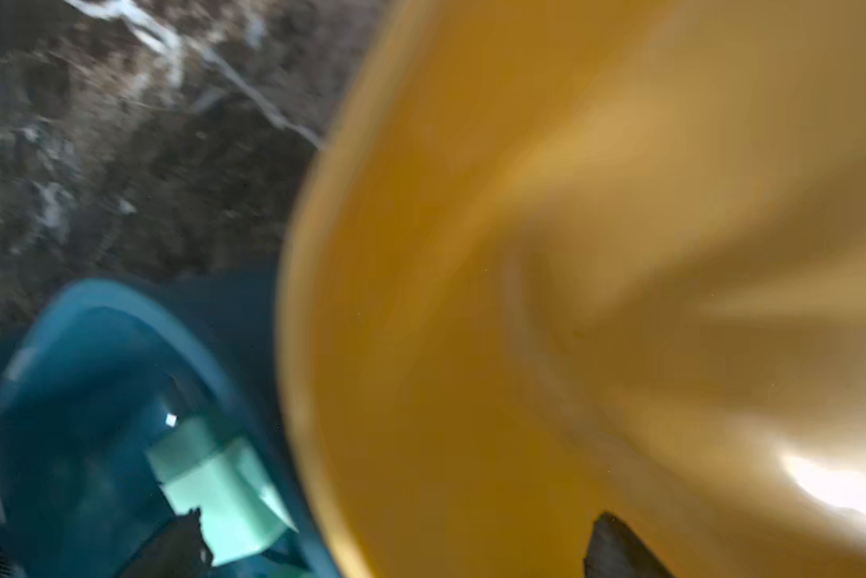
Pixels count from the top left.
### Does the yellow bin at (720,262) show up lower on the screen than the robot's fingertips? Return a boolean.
False

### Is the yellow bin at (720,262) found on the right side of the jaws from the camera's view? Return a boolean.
True

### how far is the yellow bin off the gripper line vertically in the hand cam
Up: 0.035 m

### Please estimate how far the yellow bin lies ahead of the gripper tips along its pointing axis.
0.030 m

